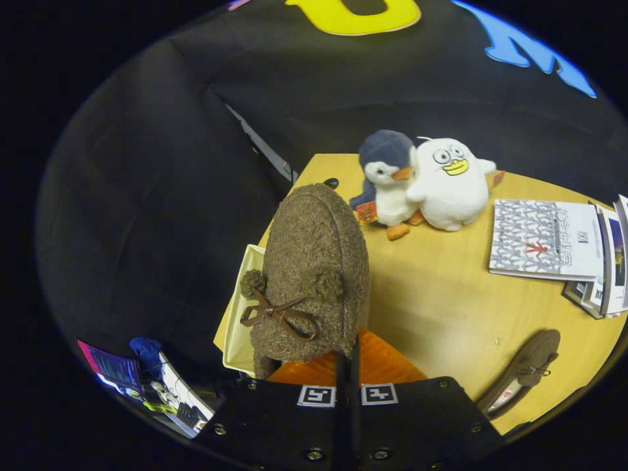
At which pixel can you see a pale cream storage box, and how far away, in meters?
(238, 327), 0.325 meters

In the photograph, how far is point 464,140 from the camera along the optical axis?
41.9cm

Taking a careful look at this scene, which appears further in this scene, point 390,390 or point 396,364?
point 396,364

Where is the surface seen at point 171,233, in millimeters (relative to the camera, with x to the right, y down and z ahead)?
(-573, -17, 722)

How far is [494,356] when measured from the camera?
0.682ft

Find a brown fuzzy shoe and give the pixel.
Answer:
(315, 262)

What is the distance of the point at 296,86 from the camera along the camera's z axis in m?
0.511

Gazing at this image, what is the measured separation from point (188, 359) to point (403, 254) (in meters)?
1.188

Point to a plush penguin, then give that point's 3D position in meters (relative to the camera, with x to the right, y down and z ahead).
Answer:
[387,176], at (0.110, -0.105, 0.305)

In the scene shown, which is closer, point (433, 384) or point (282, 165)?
point (433, 384)

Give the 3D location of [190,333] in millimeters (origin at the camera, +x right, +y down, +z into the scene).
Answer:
(-636, 528, 824)

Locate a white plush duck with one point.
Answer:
[451,184]

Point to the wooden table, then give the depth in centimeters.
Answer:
[440,307], 31.3 centimeters

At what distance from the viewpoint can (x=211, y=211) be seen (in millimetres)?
830

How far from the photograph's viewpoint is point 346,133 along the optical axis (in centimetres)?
62.3

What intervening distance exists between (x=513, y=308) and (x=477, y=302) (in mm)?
78

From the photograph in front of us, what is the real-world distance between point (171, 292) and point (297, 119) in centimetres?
92.6

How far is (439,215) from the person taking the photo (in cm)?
33.0

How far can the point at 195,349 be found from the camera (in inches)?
33.38

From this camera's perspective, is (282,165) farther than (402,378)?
Yes

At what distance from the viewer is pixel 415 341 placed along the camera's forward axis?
0.306 metres

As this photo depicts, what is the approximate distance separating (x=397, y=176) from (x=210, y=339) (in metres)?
1.171
